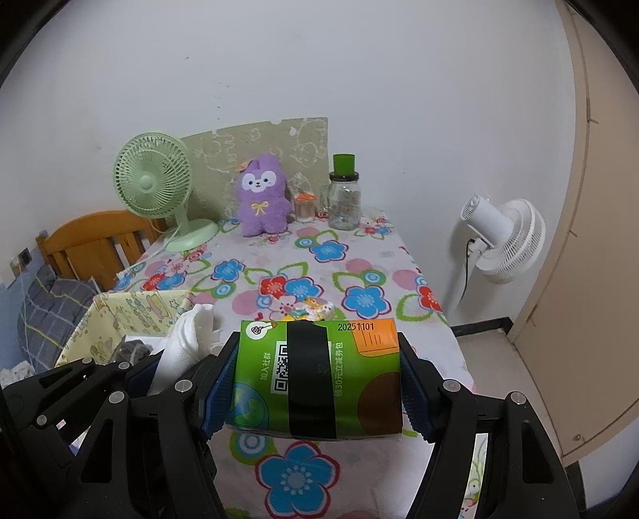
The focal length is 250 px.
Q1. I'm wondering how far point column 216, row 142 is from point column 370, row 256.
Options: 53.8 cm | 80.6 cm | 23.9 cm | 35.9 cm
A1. 53.8 cm

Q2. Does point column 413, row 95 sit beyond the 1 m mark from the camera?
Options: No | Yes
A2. No

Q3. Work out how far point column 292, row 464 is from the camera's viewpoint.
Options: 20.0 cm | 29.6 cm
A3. 20.0 cm

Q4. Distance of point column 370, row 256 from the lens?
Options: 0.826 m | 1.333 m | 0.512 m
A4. 0.512 m

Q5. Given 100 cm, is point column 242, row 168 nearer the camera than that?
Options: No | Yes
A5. Yes

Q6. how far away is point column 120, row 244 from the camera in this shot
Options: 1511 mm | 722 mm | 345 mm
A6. 722 mm

